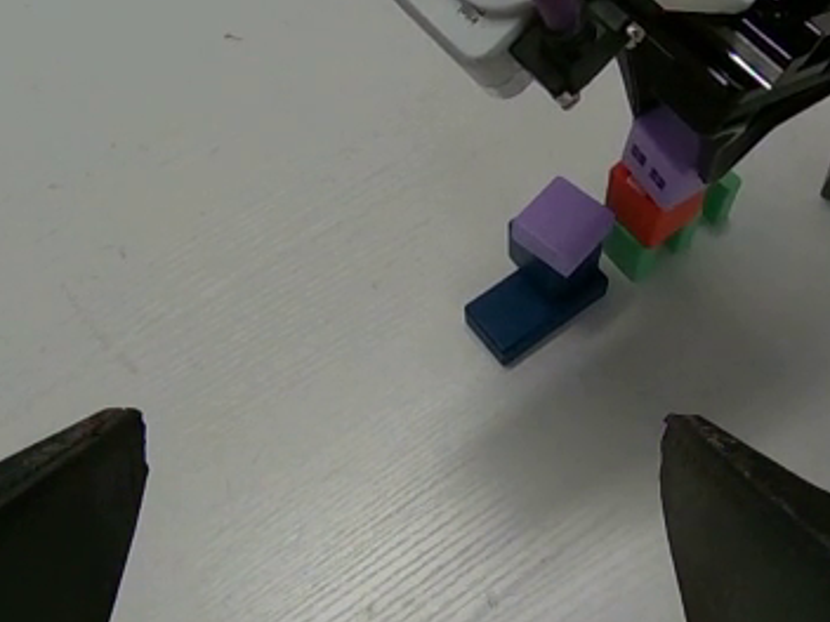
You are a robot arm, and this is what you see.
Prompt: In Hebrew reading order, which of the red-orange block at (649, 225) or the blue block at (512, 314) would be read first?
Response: the red-orange block

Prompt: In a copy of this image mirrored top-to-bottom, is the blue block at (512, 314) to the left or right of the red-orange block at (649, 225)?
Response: left

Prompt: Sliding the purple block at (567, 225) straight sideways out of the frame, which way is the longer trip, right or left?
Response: left

